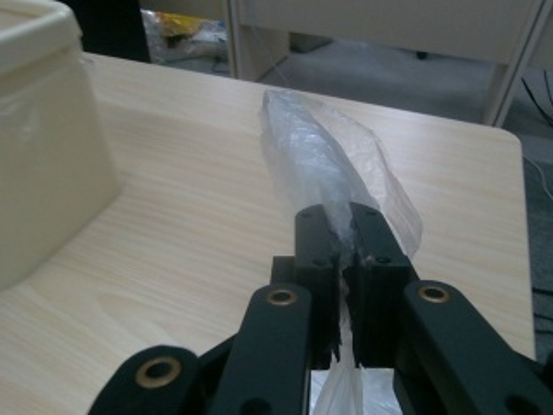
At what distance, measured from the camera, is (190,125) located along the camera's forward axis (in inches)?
16.89

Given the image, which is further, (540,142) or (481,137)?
(540,142)

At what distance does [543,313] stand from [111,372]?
1109 millimetres

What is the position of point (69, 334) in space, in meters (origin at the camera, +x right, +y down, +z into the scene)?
(-0.130, 0.080, 0.243)

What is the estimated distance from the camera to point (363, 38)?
153.1 centimetres

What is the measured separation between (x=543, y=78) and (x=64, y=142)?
2201mm

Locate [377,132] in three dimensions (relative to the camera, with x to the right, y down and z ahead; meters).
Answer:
(0.113, -0.083, 0.411)

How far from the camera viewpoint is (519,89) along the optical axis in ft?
5.93

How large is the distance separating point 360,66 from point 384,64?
0.15 m

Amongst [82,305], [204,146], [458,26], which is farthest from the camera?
[458,26]

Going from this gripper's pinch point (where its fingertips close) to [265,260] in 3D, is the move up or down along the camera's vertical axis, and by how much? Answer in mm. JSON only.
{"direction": "down", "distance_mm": 31}

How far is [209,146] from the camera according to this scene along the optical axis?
0.40 m

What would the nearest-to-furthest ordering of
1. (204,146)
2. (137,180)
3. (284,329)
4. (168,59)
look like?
(284,329) < (137,180) < (204,146) < (168,59)

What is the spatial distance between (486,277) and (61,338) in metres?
0.29

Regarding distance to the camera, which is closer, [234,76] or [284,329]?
[284,329]

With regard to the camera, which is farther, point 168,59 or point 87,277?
point 168,59

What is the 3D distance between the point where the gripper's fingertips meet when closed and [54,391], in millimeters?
200

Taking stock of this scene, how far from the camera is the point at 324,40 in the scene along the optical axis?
2.40m

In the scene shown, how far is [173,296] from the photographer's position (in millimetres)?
260

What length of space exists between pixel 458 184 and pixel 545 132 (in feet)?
5.51

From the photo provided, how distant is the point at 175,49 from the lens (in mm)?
2360

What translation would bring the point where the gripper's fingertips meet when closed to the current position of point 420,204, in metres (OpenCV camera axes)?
(0.110, -0.011, 0.209)

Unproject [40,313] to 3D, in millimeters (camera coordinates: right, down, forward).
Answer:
(-155, 70, 255)

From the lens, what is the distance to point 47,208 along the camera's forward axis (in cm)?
27.4

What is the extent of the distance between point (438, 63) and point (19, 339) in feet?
8.03

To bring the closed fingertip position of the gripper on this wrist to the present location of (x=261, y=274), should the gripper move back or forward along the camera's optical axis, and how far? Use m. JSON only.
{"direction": "forward", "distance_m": 0.159}

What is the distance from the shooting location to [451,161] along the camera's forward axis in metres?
0.37
